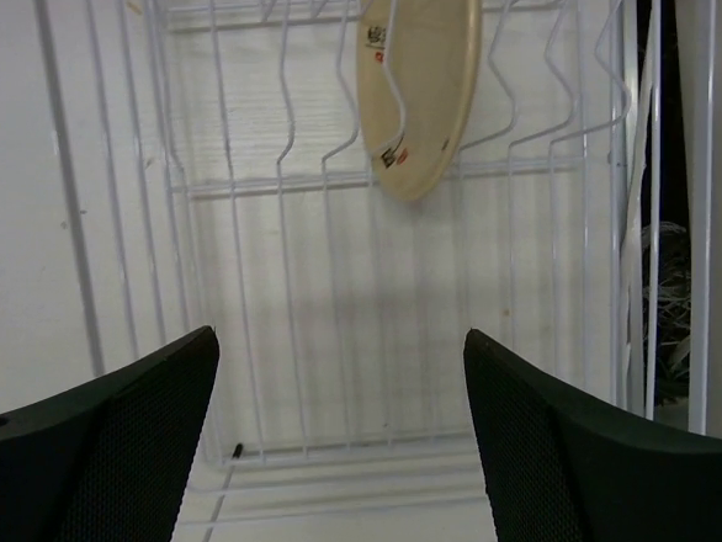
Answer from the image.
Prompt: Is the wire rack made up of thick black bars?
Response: No, the rack is made up of thin white wires.

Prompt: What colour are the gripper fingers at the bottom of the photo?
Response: The gripper fingers are black.

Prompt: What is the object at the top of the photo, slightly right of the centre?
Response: A plate with small printed designs

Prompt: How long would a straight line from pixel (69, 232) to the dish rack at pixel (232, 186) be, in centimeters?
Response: It comes to 12.0 cm.

